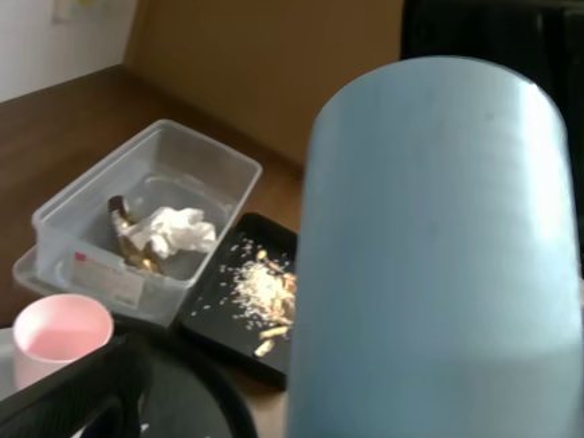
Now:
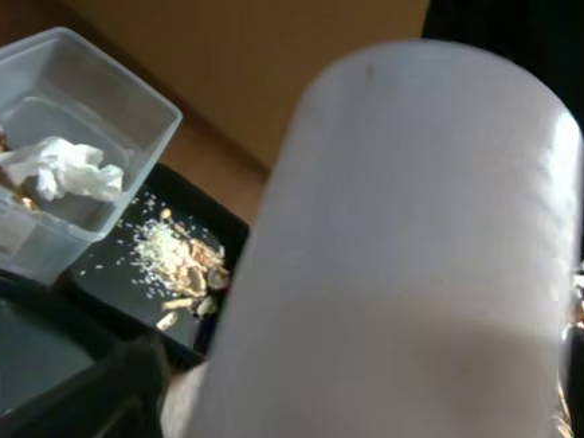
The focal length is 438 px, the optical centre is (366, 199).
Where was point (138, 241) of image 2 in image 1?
[238, 281]
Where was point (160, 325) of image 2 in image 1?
[258, 352]
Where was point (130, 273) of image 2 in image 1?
[232, 310]
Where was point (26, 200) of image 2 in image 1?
[145, 261]
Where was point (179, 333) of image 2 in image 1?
[274, 359]
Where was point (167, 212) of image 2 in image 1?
[262, 253]
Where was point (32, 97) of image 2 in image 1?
[152, 177]
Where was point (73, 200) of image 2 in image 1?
[183, 255]
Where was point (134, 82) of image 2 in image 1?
[221, 149]
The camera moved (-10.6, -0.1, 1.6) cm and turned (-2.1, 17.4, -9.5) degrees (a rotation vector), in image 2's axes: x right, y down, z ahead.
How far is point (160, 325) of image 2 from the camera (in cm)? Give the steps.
Match in image 1: (258, 352)
Lens distortion: small
Without the rotation = (258, 352) rotated by (2.1, -17.4, 9.5) degrees = (76, 320)
Disparity in x = 76 - 160 = -84 px
Pixels from centre = 76 - 366 = -290 px
Depth = (focal length · move right - pixels from centre · move ahead) / disparity = (438 · (-10.6) - (-290) · 1.6) / (-84) = (-4642.8 - (-464)) / (-84) = -4178.8 / (-84) = 49.7 cm
